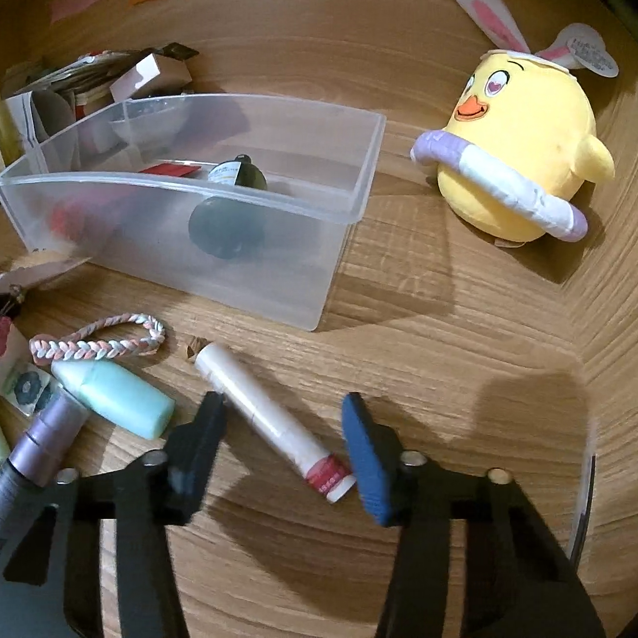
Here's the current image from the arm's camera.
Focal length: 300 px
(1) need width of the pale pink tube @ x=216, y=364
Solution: 0.014 m.
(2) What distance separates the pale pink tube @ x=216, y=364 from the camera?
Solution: 0.126 m.
